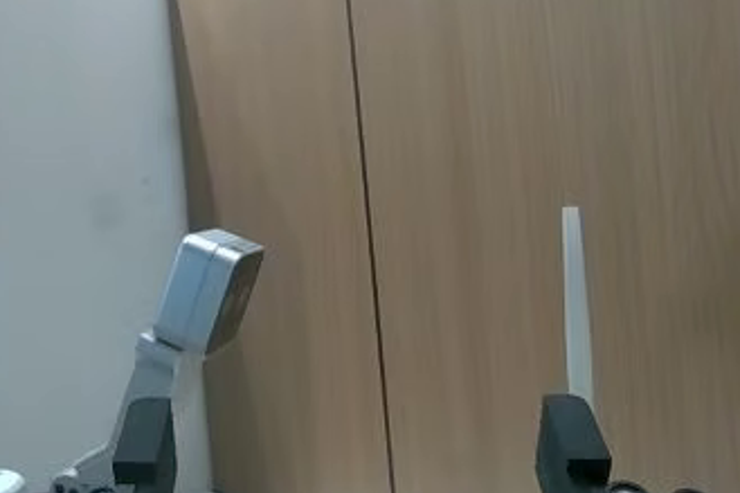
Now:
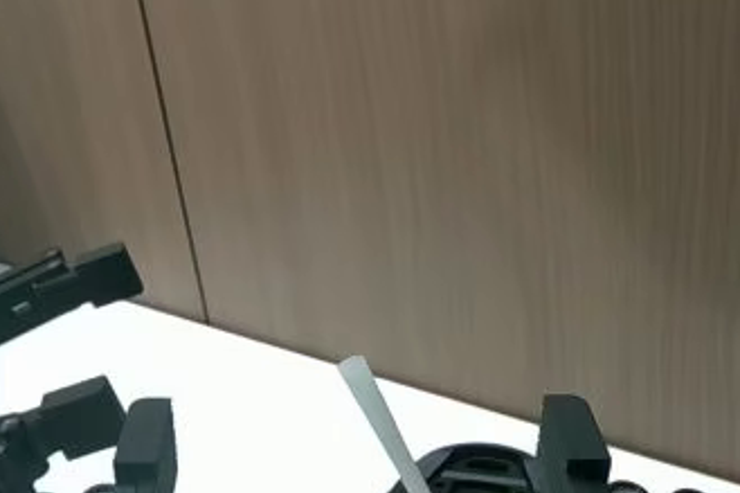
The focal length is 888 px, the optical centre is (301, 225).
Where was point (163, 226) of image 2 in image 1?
[367, 470]
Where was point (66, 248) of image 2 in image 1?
[275, 483]
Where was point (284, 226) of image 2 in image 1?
[481, 482]
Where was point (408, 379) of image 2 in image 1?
out of view
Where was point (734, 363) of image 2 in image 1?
out of view
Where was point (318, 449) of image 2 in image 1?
out of view
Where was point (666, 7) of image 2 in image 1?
out of view
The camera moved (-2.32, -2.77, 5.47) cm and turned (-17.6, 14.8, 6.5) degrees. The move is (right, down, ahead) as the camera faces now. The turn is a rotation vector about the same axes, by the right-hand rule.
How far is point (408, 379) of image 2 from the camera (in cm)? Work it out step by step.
In image 1: out of view, so can't triangulate
Estimated depth ~ 65.4 cm
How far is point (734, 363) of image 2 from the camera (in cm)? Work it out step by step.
In image 1: out of view, so can't triangulate
Estimated depth ~ 47.6 cm
